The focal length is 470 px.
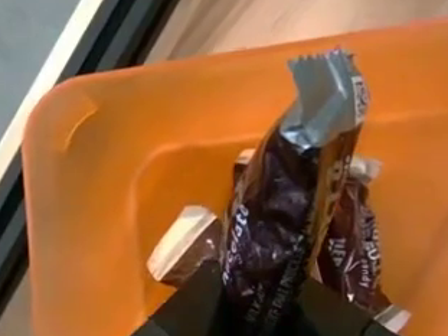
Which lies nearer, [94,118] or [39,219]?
[39,219]

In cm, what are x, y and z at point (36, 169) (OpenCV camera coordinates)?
(-5.3, 0.0, 13.0)

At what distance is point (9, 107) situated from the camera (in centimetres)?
119.2

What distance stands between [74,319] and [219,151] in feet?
0.276

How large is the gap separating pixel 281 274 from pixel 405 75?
0.306 ft

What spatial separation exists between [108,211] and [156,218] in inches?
0.77

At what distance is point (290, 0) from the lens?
7.72 inches

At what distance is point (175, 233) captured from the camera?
17.1cm

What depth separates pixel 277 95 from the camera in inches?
5.92

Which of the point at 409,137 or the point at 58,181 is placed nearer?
the point at 58,181

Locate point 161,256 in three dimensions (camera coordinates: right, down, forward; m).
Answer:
(-0.023, 0.033, 0.171)

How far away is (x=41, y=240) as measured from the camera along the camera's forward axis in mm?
127

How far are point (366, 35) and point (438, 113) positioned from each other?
7.3 cm

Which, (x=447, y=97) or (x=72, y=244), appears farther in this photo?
(x=447, y=97)

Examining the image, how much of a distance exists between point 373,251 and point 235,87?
0.069m

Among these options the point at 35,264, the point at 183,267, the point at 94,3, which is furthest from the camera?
the point at 94,3

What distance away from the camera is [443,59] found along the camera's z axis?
0.137 m

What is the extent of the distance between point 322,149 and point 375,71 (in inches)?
3.05

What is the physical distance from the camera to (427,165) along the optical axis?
0.177 meters

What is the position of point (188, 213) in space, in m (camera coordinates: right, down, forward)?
(-0.014, 0.017, 0.172)

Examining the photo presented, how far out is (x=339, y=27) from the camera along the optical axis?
19.2 centimetres

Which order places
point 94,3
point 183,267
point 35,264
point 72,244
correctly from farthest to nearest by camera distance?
point 94,3 → point 183,267 → point 72,244 → point 35,264

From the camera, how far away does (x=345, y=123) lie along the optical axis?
0.077 metres
